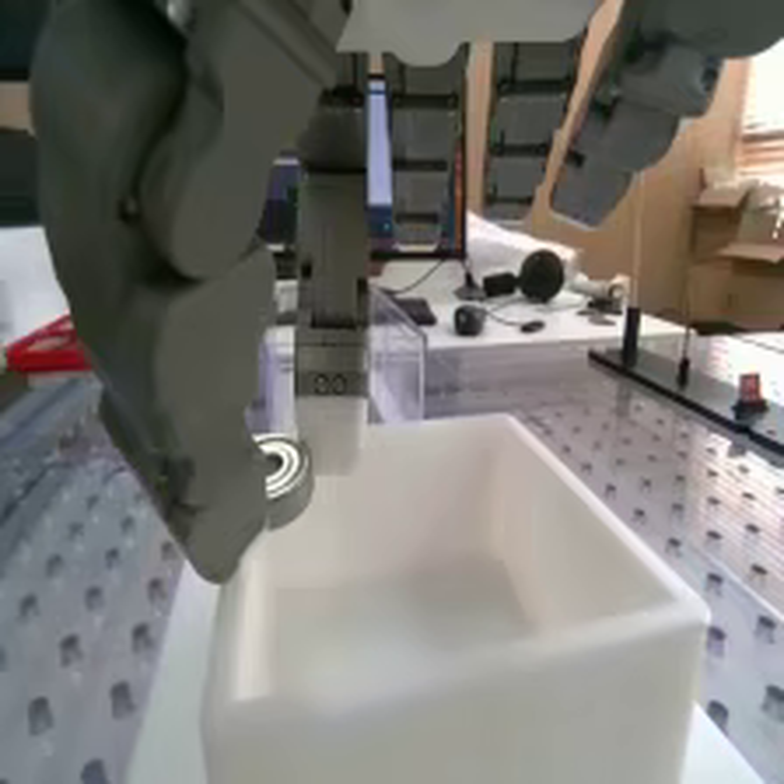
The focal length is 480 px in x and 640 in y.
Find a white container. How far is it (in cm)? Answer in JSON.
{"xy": [456, 607], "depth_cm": 19.5}
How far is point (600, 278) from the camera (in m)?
3.055
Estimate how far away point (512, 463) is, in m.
0.198
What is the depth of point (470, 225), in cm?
123.9
